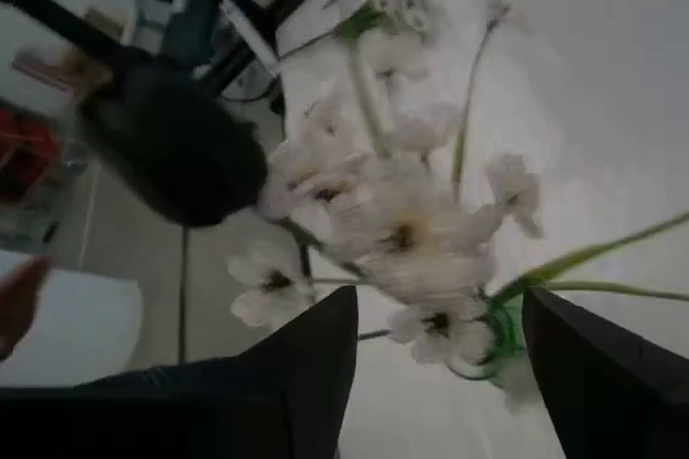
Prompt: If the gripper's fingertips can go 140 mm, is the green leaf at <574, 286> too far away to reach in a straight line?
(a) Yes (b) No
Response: a

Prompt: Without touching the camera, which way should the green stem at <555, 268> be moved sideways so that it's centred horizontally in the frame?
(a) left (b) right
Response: a

